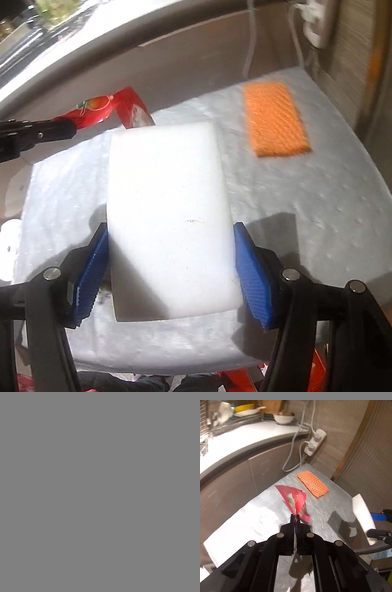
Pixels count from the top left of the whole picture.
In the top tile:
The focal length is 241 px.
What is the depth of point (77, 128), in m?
0.219
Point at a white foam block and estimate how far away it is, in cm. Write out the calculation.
Pixel: (171, 211)
Opposite edges: (109, 229), (231, 214)
Span in pixels = √((231 - 109)² + (229 - 214)²) = 123 px
Actual span ≈ 6.0 cm
Depth = focal length · actual span / span in pixels = 241 · 6.0 / 123 = 11.8 cm
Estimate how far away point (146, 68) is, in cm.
43.5
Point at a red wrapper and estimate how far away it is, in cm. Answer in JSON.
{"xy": [109, 108], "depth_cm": 22.7}
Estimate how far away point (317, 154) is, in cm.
26.4
